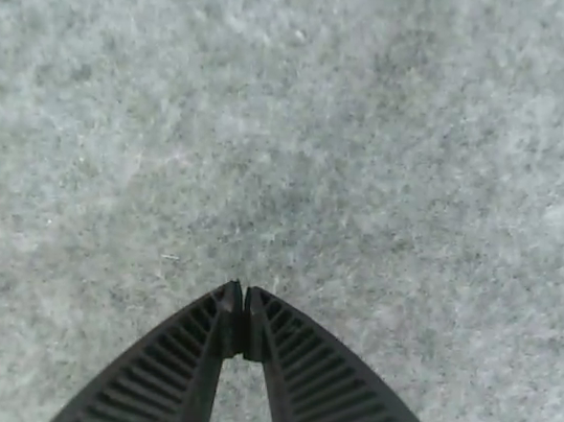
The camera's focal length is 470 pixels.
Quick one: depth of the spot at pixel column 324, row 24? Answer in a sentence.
The image puts the spot at pixel column 324, row 24 at a depth of 5.6 inches.
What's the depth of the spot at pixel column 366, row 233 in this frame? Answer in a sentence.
The depth of the spot at pixel column 366, row 233 is 5.8 inches.
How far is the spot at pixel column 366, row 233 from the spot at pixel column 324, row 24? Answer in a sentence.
Between the spot at pixel column 366, row 233 and the spot at pixel column 324, row 24, the distance is 2.5 inches.
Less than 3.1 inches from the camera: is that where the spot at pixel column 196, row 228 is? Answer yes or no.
No.
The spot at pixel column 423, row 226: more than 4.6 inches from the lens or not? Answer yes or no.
Yes.
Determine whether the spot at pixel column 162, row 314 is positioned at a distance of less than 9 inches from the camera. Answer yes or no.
Yes.
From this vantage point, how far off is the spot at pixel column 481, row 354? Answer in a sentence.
In this image, the depth of the spot at pixel column 481, row 354 is roughly 6.1 inches.
